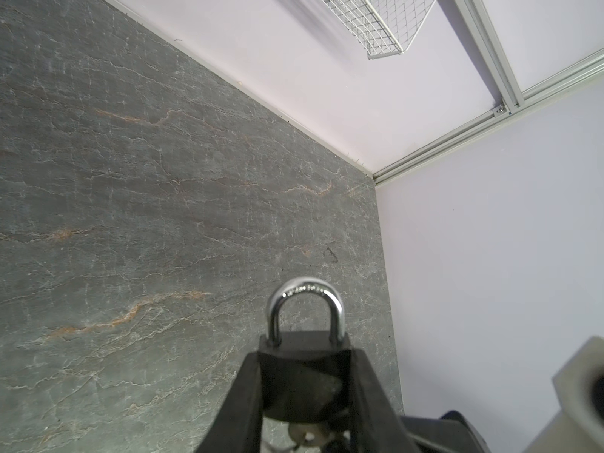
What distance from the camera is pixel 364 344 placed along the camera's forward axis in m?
0.580

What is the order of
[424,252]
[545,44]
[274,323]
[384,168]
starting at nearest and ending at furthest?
[274,323]
[545,44]
[424,252]
[384,168]

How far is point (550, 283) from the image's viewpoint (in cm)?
52.1

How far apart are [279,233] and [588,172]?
637 mm

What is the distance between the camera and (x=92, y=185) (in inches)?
12.61

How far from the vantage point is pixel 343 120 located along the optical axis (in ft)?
2.223

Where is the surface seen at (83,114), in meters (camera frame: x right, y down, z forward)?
(-0.292, -0.141, 0.336)

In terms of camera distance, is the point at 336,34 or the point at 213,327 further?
the point at 336,34

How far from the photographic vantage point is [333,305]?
0.083 m

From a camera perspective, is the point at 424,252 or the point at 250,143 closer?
the point at 250,143

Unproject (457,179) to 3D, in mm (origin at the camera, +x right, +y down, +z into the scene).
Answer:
(422, -119, 694)

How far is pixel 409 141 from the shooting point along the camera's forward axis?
0.755 metres

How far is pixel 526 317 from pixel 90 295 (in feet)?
2.473

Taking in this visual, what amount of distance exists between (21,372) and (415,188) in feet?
2.760

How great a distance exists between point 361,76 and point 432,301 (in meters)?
0.537

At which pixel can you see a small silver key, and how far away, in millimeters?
(305, 435), 102 millimeters

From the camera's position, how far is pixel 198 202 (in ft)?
1.343

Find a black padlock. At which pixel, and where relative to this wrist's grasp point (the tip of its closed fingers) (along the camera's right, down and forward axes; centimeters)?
[301, 376], offset (0.1, -0.3, -1.0)

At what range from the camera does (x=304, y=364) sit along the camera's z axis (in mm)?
84
